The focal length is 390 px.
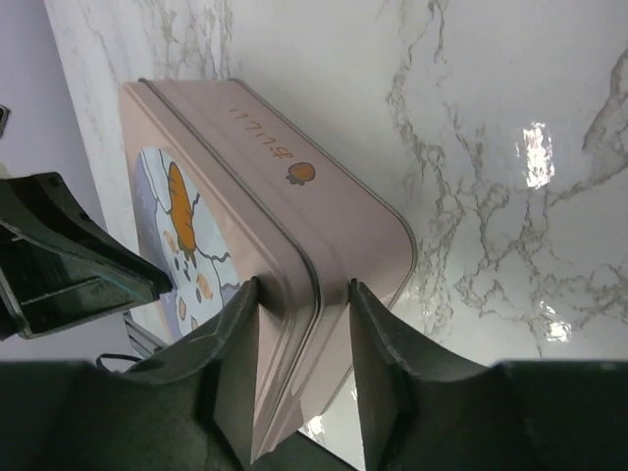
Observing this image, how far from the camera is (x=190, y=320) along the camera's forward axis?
238mm

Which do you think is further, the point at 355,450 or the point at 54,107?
the point at 54,107

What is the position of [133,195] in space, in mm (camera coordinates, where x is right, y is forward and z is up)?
(-123, 264, 28)

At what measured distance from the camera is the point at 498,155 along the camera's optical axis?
135mm

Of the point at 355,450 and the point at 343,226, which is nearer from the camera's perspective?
the point at 343,226

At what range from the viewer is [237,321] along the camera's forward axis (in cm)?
10.2

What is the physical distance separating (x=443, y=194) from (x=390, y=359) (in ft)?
0.320

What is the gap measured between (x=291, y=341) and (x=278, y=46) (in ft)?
0.519

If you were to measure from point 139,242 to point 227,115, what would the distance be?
0.137 meters

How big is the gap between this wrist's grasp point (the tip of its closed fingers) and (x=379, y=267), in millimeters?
31

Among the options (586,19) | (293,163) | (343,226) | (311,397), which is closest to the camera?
(586,19)

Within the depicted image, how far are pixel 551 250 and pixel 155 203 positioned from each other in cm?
20.4

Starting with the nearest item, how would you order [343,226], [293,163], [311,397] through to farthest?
[343,226] → [293,163] → [311,397]

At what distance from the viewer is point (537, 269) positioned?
0.135 metres

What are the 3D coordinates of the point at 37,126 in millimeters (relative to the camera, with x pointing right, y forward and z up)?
(-471, 651, 189)

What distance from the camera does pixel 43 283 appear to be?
0.792ft

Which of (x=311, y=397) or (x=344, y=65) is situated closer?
(x=344, y=65)

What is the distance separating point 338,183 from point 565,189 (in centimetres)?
9.1

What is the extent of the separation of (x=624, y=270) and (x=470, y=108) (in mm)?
72

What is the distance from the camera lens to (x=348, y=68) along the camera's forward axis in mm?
177

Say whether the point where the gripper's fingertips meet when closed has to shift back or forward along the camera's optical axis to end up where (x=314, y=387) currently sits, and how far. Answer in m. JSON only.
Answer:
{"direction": "forward", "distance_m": 0.049}

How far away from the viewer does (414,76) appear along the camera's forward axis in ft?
0.500

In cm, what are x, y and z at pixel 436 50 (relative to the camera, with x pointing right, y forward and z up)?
(4.7, 14.3, 7.0)

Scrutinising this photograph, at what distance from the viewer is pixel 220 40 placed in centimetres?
25.3

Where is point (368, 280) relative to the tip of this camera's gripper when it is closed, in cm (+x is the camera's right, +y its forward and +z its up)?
(2.5, 0.5, 0.3)

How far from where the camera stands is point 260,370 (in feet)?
0.524

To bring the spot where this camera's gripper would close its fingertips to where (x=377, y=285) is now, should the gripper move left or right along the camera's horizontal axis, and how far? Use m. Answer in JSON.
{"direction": "right", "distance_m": 0.029}
